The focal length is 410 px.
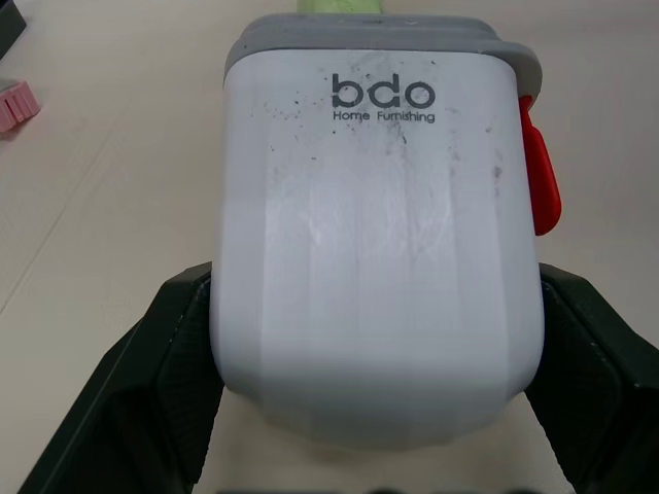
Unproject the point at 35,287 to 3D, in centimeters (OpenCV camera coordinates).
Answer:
(-13.0, 1.9, 17.6)

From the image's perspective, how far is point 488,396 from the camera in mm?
63

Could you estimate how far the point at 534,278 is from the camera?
6.9cm

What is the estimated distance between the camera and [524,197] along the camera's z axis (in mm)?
73

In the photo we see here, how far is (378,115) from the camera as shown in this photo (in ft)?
0.244

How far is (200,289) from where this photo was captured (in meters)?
0.076

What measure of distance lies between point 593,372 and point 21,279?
0.219 m

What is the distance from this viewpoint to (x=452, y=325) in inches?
2.51

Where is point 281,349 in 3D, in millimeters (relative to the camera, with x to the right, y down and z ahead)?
(-8, 16, 64)

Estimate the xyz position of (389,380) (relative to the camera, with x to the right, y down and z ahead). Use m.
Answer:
(0.009, 0.021, 0.062)

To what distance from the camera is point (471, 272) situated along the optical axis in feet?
0.218

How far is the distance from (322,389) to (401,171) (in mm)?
39

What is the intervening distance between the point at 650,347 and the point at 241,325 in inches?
2.52

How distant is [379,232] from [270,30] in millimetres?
48

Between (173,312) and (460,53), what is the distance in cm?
7.3

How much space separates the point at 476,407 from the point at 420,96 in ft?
0.182

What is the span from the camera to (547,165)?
0.086 metres

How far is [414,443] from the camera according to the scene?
0.068 metres
